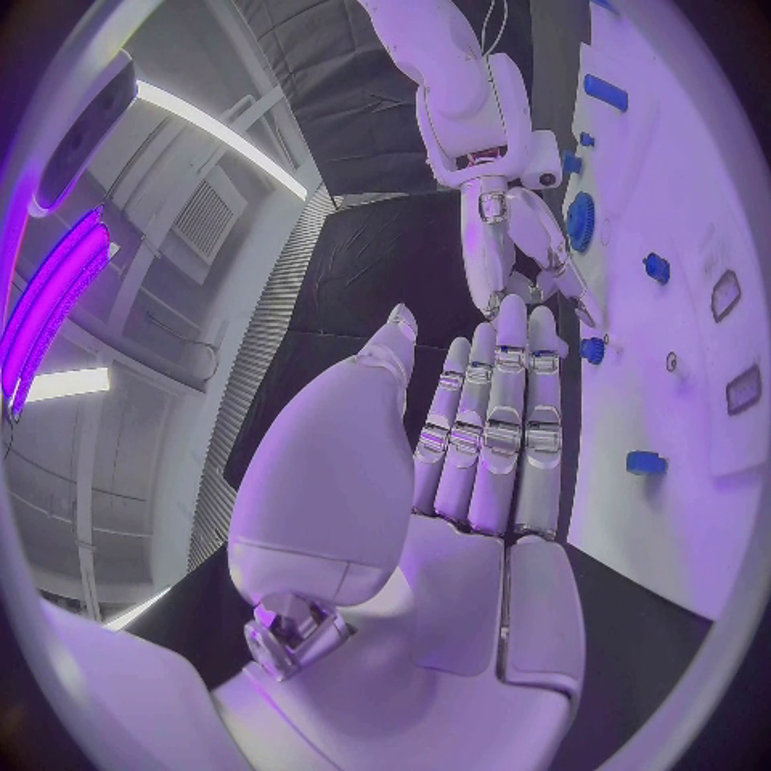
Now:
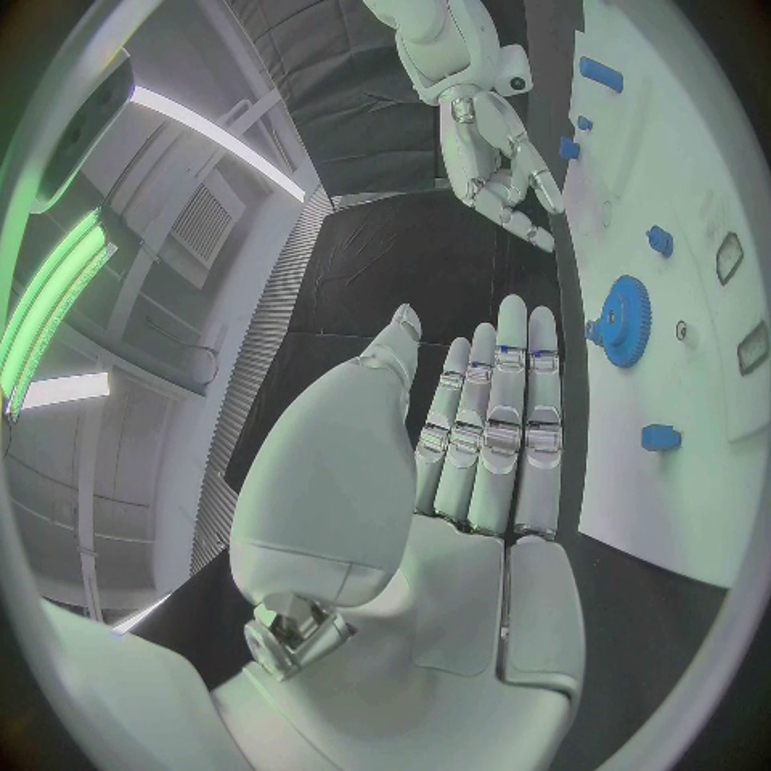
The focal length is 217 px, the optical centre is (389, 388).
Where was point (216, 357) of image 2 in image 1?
[215, 353]
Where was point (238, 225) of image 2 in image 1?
[239, 222]
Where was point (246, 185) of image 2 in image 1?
[248, 182]
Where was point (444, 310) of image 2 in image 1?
[443, 313]
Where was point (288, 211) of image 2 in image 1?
[290, 208]
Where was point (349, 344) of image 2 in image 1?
[348, 344]
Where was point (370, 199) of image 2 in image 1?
[372, 200]
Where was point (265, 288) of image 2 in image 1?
[267, 285]
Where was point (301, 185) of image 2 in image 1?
[303, 183]
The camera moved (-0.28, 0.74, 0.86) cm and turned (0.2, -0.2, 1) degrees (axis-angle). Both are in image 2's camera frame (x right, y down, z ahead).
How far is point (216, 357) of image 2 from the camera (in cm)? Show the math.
In image 1: (215, 353)
Lens distortion: too large to triangulate
Depth: about 156.1 cm
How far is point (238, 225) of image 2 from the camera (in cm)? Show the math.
In image 1: (239, 222)
Lens distortion: too large to triangulate
Depth: about 181.6 cm
